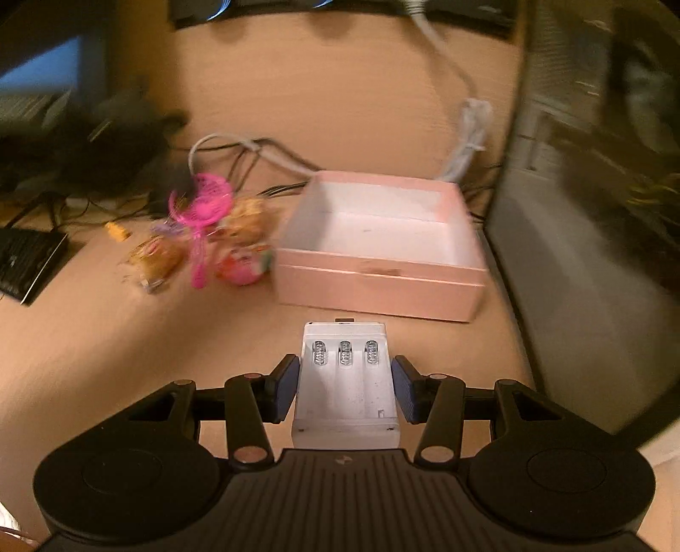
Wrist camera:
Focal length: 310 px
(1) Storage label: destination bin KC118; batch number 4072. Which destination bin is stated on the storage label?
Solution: The stated destination bin is KC118.
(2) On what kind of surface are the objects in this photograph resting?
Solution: The objects are resting on a light brown desk or tabletop.
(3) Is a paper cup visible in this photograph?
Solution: No, a paper cup is not visible in this photograph.
(4) Which sits further from the lens, the open pink box at pixel 382,259 or the dark panel at pixel 595,212?
Solution: open pink box
(5) Tell me how far into the scene the point at pixel 116,232 sits, measured from the camera. [cm] No need to be exact. Digits only.
Solution: 40
(6) How far off is the white battery charger at pixel 346,382 from whoever took this picture? [cm] No need to be exact. Digits only.
Solution: 13
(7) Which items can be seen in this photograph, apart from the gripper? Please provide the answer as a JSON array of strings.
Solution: ["white battery charger", "open pink box", "bright pink toy net with a handle", "small wrapped items", "cables", "dark glossy panel"]
